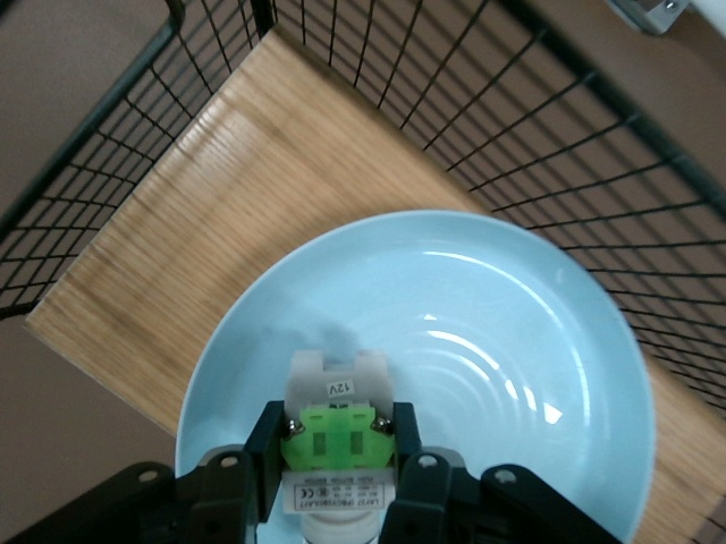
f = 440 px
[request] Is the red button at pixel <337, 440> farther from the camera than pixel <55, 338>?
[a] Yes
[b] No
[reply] [b] No
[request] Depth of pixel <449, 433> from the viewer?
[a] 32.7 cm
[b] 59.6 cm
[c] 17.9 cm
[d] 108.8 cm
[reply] [c] 17.9 cm
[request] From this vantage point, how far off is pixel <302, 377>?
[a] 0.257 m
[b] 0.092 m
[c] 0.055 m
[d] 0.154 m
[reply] [d] 0.154 m
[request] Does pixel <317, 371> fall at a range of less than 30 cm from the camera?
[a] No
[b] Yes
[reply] [b] Yes
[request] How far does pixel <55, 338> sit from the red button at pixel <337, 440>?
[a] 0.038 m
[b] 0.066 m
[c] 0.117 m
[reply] [c] 0.117 m
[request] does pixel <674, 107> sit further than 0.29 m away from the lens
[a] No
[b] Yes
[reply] [b] Yes
